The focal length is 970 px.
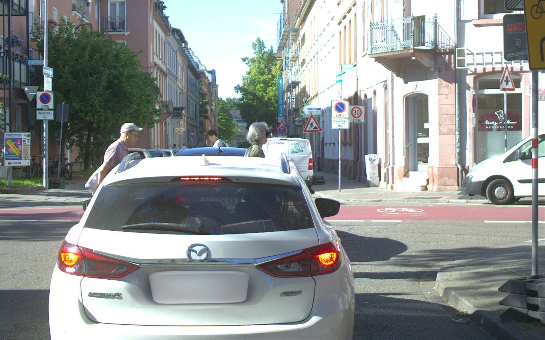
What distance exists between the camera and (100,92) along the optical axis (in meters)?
42.0

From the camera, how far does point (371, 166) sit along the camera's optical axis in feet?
129

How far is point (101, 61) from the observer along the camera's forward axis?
4287 centimetres

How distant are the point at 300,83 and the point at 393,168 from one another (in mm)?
40867

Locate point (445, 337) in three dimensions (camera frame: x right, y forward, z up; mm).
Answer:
(1429, 7931, -1389)

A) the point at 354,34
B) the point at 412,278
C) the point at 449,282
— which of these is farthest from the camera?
the point at 354,34

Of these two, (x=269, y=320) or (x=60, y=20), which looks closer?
(x=269, y=320)

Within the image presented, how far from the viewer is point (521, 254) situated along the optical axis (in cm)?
1286

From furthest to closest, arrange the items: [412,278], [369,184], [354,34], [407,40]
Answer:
[354,34] → [369,184] → [407,40] → [412,278]

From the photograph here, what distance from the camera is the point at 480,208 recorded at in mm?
21943

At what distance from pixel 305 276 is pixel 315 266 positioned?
0.08 meters

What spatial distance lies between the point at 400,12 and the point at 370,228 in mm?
14868

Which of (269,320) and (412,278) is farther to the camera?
(412,278)

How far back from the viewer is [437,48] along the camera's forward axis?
29.3 metres

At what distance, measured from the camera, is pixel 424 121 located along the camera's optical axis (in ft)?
101

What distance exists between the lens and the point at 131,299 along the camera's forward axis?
16.9ft

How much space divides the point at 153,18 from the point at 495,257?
58049 millimetres

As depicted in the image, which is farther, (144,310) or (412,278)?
(412,278)

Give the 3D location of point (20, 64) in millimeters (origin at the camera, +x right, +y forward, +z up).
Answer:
(-8820, 34198, 3575)

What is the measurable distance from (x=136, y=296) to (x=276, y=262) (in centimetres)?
76

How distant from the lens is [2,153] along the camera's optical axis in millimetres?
34062

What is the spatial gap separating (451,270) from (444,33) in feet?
61.6

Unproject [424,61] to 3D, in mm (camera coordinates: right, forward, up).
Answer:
(4744, 30028, 3216)
